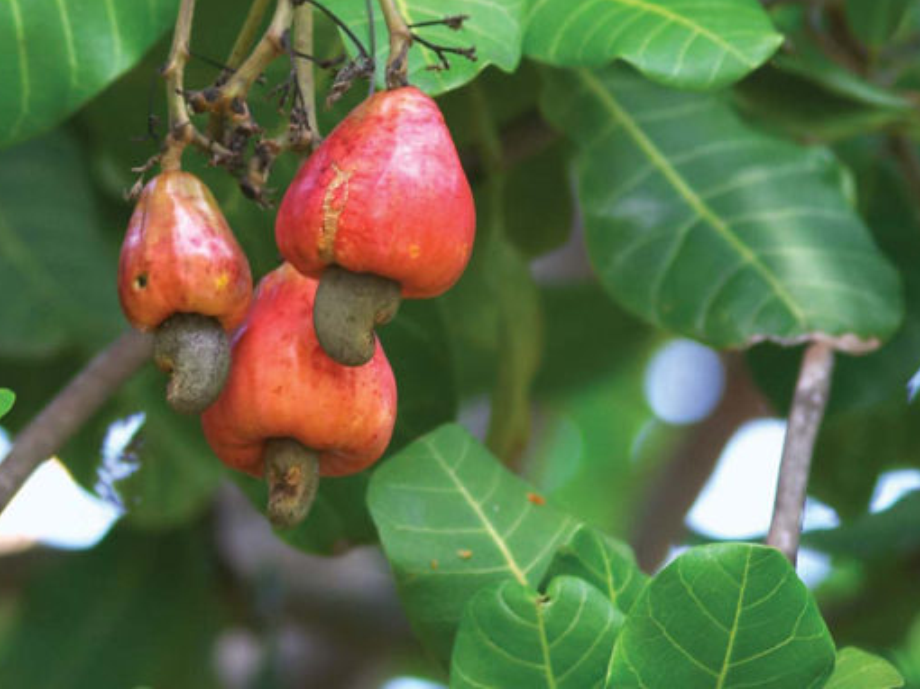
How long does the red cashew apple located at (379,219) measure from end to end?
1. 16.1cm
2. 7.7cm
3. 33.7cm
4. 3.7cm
2.
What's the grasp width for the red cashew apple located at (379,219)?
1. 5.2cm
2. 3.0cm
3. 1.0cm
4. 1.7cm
1.
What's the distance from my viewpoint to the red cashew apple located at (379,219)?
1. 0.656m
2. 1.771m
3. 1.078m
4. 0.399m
1.
